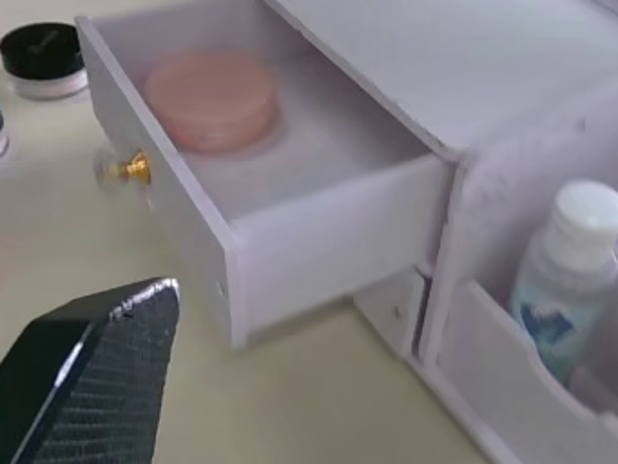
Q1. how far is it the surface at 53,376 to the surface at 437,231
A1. About 0.193 m

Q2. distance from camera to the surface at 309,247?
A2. About 0.225 m

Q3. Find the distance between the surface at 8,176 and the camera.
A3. About 0.396 m

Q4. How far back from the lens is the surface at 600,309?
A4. About 0.229 m

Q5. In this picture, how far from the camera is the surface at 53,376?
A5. About 0.068 m

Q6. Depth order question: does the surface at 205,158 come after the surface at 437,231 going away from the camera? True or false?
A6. True

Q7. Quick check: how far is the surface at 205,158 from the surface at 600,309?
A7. About 0.161 m

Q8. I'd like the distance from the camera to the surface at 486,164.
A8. About 0.228 m

